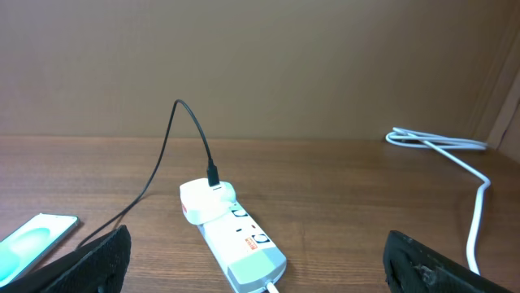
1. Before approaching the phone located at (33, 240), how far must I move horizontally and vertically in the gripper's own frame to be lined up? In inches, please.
Shift 11.2 inches to the left and 6.9 inches down.
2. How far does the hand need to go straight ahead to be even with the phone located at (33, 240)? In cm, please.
The phone located at (33, 240) is 17.7 centimeters ahead.
